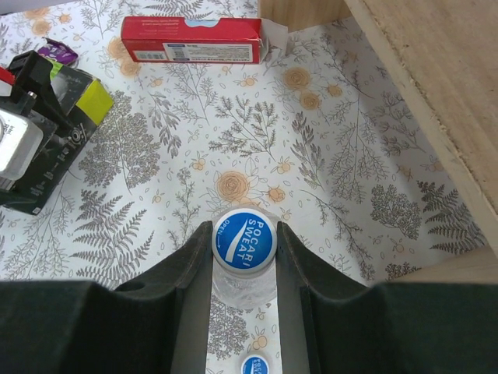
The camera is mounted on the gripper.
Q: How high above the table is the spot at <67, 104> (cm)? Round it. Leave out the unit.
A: 5
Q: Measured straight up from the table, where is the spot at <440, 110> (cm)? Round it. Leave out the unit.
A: 21
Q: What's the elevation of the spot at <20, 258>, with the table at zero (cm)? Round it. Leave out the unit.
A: 0
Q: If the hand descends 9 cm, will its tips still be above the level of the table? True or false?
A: true
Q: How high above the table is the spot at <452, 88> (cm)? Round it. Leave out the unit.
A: 21
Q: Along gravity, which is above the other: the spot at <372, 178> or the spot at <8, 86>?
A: spot at <8, 86>
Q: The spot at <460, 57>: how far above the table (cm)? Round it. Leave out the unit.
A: 21
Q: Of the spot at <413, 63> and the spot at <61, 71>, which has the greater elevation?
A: spot at <413, 63>
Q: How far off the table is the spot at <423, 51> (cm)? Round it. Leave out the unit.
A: 21
